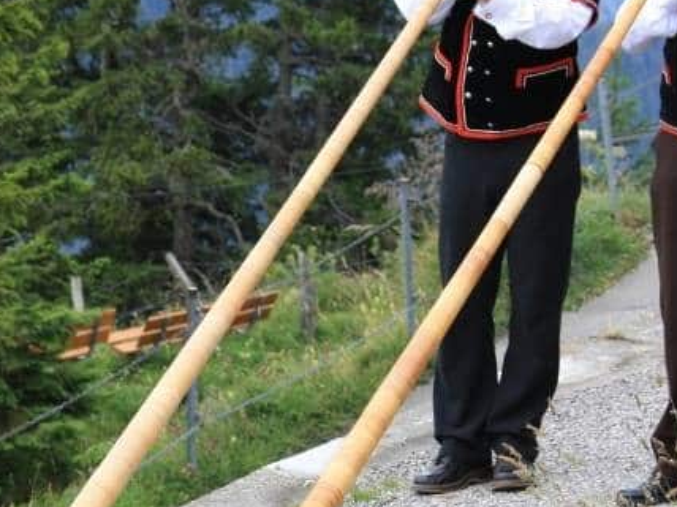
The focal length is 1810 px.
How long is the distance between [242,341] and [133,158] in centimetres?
1027

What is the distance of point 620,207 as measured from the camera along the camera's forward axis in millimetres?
11895

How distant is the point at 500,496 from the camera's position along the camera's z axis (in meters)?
6.13

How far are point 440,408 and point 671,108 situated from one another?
4.46 ft

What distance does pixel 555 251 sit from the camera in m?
6.04

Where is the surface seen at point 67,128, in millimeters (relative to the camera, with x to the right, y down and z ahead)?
(-3787, -1753, 25079)

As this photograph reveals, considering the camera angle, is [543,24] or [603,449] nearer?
[543,24]

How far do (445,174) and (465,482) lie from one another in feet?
3.51

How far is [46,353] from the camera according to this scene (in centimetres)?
1544

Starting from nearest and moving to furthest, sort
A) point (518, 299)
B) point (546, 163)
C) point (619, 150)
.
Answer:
point (546, 163)
point (518, 299)
point (619, 150)

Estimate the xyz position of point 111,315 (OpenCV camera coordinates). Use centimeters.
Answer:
(-274, 74, 2165)

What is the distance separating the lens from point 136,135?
24.0 m

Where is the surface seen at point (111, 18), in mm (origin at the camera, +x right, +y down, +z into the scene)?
(-3181, -3309, 25254)

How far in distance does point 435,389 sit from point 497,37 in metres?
1.28

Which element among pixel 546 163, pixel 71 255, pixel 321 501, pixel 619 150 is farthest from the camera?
pixel 71 255

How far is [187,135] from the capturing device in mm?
24108

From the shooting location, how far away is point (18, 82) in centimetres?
1854

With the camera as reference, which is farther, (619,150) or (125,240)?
(125,240)

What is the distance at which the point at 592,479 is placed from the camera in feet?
20.6

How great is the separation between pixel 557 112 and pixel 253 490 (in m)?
2.05

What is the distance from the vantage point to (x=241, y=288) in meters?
4.67

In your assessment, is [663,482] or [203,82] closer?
[663,482]

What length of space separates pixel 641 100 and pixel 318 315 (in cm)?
1229
